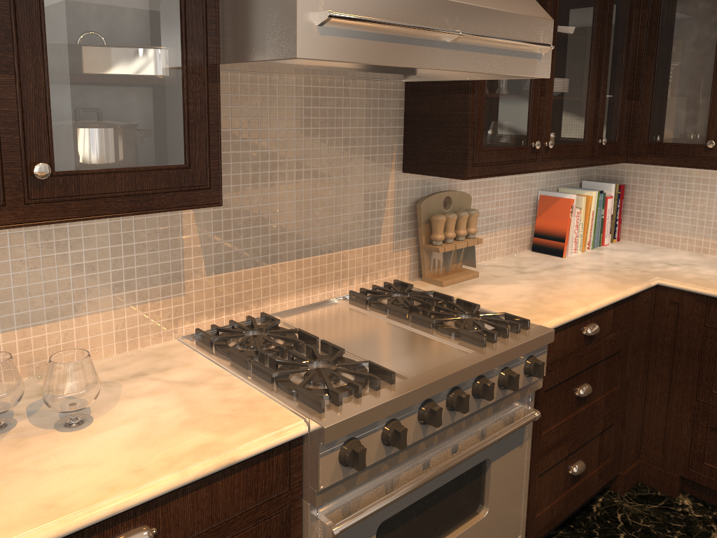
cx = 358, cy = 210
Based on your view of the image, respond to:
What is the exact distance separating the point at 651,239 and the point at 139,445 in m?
2.74

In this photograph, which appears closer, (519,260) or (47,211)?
(47,211)

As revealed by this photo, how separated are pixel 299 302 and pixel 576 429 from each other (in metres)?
1.12

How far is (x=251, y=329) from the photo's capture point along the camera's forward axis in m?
1.84

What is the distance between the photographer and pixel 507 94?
221cm

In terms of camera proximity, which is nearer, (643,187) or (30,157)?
(30,157)

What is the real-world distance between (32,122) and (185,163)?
1.08 ft

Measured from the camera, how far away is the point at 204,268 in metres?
1.82

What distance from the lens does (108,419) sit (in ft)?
4.36

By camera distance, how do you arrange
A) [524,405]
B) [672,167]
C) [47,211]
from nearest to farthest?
[47,211], [524,405], [672,167]

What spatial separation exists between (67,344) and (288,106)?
3.02 feet

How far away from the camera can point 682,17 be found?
2665mm

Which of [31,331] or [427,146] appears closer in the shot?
[31,331]

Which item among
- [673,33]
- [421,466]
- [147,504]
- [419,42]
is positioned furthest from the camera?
[673,33]

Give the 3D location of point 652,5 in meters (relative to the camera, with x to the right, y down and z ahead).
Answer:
(1.31, -0.91, 2.75)

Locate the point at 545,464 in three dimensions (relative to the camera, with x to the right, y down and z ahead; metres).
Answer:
(0.64, 0.87, 2.13)

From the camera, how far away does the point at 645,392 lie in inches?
103

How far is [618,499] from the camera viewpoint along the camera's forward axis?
2.55 meters

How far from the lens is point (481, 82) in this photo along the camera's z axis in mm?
2093

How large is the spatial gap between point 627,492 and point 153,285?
2.15 meters

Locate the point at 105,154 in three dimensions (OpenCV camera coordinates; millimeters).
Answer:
(-529, -117, 1293)

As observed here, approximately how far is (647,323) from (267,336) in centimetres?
163

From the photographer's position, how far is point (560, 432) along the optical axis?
2.17 meters
